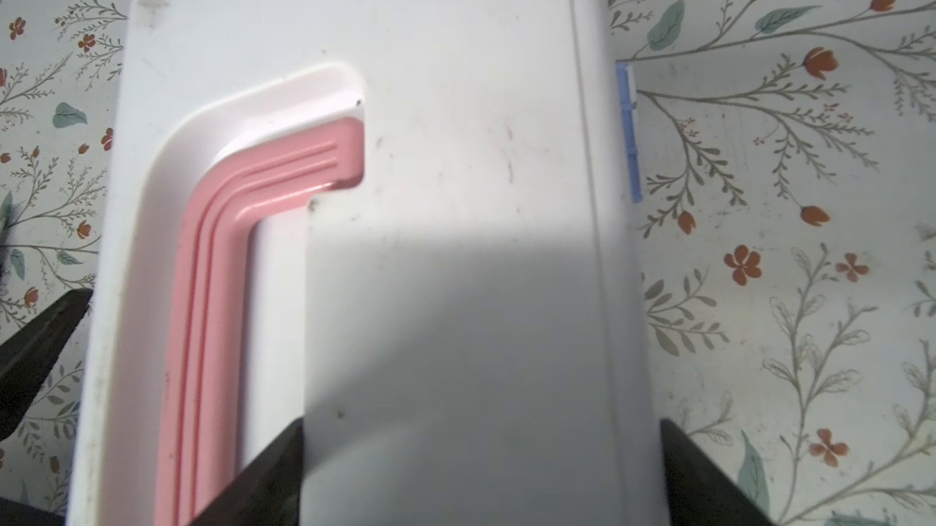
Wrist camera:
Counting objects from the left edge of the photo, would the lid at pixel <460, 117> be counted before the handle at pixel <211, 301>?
No.

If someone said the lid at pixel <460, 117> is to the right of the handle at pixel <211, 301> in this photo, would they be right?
Yes.

